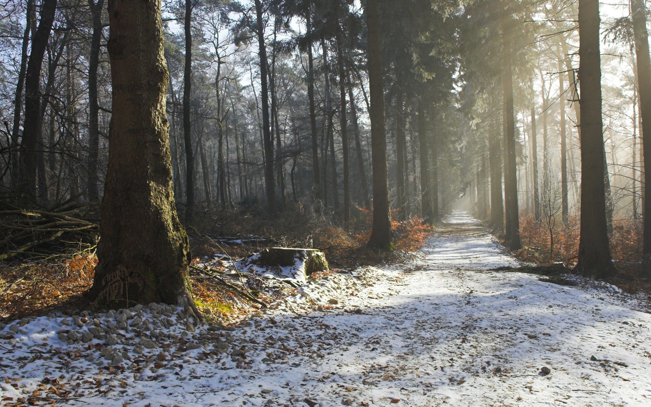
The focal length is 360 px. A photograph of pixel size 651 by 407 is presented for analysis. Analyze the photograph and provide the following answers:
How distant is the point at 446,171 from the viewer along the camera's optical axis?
42.4 m

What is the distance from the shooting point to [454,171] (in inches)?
1570

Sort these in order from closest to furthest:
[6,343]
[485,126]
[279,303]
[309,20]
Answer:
[6,343] → [279,303] → [309,20] → [485,126]

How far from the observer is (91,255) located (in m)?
5.10

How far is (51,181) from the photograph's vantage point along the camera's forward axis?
931 cm

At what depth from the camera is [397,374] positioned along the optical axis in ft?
11.6

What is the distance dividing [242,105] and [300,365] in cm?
3749

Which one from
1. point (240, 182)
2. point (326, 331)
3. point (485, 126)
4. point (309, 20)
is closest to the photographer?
point (326, 331)

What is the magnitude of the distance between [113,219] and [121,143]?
88cm

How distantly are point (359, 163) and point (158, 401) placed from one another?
851 inches

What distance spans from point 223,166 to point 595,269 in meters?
27.8

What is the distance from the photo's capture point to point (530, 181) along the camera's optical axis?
95.2ft

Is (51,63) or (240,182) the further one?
(240,182)

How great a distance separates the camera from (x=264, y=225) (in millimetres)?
14516

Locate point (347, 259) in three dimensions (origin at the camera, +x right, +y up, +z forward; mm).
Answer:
(590, -1547, 9945)

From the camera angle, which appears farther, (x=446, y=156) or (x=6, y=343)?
(x=446, y=156)

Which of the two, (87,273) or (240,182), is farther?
(240,182)

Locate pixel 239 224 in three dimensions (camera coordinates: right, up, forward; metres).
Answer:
(-3.13, -0.75, 13.20)

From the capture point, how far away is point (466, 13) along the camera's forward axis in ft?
50.7

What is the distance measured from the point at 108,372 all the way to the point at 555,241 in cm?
1405

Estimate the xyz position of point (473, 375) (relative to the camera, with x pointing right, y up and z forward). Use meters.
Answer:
(1.40, -1.63, 3.43)

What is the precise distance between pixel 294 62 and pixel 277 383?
90.4 feet

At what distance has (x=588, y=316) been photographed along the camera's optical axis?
5.27m
